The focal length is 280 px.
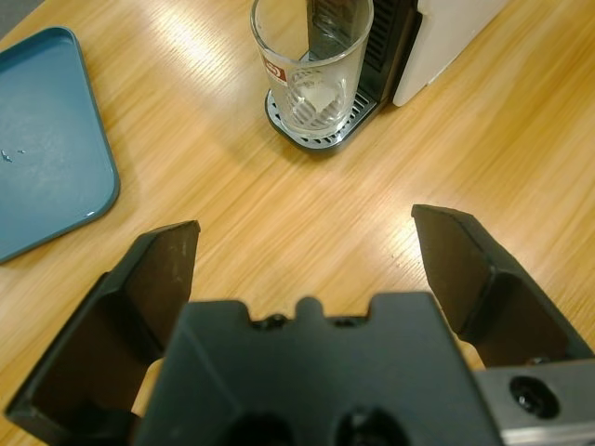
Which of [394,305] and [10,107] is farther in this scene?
[10,107]

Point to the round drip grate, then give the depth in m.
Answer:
[321, 135], 0.232 m

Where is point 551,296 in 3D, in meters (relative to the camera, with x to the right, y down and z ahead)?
(0.208, 0.047, 0.228)

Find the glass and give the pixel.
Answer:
(311, 60)

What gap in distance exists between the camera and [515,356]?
0.232 ft

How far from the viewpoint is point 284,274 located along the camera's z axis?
9.54 inches

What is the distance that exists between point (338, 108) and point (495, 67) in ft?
0.621

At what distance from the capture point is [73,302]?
0.810 ft

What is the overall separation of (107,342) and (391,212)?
0.226 metres

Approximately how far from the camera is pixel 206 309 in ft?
0.185

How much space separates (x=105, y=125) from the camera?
27.8 centimetres

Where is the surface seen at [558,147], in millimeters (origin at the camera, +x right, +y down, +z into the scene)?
(237, -87, 251)

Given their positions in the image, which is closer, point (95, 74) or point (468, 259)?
point (468, 259)

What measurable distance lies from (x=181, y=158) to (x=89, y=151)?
3.68 inches

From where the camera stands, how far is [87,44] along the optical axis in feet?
0.979

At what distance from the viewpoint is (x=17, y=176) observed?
0.887 feet

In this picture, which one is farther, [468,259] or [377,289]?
[377,289]

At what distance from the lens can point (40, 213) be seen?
0.859ft

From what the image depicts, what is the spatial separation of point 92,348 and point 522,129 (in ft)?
1.130
